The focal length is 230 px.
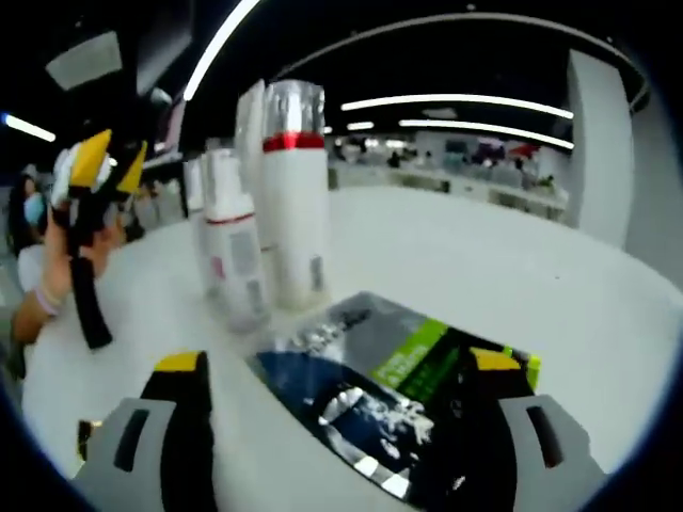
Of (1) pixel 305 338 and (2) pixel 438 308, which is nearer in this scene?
(1) pixel 305 338

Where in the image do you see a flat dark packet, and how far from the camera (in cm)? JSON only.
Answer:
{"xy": [395, 405], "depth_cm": 9.5}

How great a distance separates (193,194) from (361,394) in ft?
0.626

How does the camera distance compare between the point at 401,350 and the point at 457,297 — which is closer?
the point at 401,350

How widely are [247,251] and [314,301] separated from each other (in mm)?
73

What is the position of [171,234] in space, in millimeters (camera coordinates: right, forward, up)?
(-367, 399, 47)

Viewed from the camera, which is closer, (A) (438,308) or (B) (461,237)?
(A) (438,308)

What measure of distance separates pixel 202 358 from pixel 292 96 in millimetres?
164

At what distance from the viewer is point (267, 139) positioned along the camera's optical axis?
5.51 inches

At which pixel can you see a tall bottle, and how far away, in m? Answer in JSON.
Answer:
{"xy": [294, 203], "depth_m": 0.146}

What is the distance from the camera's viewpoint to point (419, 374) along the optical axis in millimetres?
112

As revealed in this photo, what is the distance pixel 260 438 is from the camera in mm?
78

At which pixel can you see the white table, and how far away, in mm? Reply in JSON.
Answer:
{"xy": [480, 267], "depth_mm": 236}

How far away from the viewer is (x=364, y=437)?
0.261 feet

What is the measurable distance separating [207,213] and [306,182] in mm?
69

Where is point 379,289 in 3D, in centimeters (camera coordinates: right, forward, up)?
(3.8, 20.5, -3.1)

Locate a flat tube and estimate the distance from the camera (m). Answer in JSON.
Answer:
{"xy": [251, 117], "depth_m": 0.159}

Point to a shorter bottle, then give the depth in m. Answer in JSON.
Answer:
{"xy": [234, 260], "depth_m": 0.132}

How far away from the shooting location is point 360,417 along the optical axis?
9.0 centimetres

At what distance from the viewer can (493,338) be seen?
13.2cm

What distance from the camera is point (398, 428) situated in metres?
0.082

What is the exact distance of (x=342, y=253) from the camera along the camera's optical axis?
0.283 m
